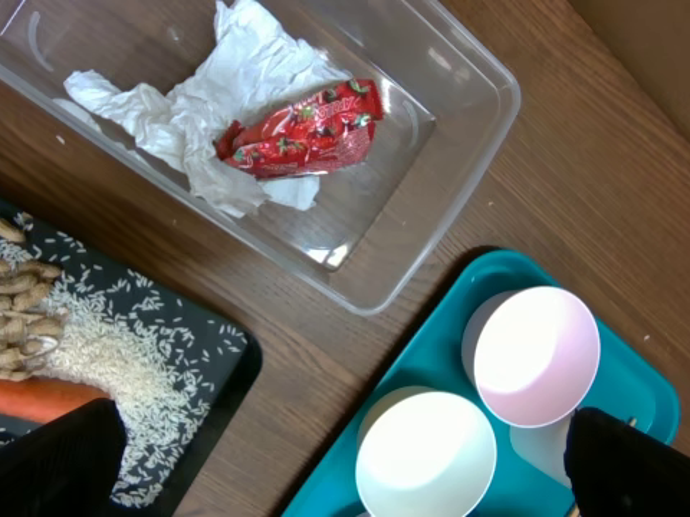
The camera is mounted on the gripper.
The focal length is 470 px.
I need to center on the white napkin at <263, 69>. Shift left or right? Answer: Left.
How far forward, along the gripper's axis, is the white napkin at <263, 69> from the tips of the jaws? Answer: 0.283 m.
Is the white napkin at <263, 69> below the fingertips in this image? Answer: No.
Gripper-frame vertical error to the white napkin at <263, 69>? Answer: Up by 0.048 m.
